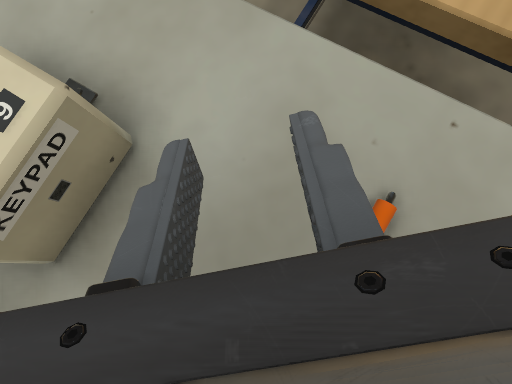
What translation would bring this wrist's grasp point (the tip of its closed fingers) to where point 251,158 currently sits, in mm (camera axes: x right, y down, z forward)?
(2, -6, 120)

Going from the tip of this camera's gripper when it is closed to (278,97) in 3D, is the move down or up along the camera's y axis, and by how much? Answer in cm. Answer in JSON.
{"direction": "up", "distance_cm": 5.2}

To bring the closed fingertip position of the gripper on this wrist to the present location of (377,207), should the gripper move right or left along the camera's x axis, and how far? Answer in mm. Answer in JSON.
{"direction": "right", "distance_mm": 83}

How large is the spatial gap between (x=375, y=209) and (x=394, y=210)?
0.47 inches

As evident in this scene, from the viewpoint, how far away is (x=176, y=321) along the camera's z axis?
2.43 inches

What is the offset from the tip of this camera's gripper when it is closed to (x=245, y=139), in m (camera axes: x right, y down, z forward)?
(-0.003, -0.020, 0.123)

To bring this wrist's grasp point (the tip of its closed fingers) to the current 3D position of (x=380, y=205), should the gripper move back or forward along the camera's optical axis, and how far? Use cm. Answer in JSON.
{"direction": "forward", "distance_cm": 9.0}

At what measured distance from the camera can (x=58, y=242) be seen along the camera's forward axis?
261 millimetres

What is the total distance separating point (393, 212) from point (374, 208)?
1.2 cm

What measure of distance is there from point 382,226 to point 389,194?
2.3 cm

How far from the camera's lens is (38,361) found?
62 mm

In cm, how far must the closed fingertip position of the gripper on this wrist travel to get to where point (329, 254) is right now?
9.2

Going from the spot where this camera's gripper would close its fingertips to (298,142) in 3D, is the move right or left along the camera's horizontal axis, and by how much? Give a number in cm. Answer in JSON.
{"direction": "right", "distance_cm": 1.9}

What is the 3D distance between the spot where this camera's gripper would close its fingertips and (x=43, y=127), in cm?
11.8

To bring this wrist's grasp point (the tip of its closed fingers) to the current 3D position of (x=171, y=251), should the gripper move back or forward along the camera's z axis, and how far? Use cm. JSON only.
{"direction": "back", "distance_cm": 5.0}

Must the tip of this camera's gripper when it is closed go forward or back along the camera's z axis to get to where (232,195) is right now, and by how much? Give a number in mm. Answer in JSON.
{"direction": "forward", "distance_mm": 116}

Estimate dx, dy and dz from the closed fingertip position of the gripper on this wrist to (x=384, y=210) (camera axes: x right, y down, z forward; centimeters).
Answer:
(8.6, 3.0, 8.8)

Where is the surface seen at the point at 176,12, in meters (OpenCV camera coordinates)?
(-0.064, -0.144, 0.303)

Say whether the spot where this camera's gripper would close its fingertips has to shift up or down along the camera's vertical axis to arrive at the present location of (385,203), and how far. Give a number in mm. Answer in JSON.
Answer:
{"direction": "down", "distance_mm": 25}

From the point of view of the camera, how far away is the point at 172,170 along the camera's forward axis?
0.13m
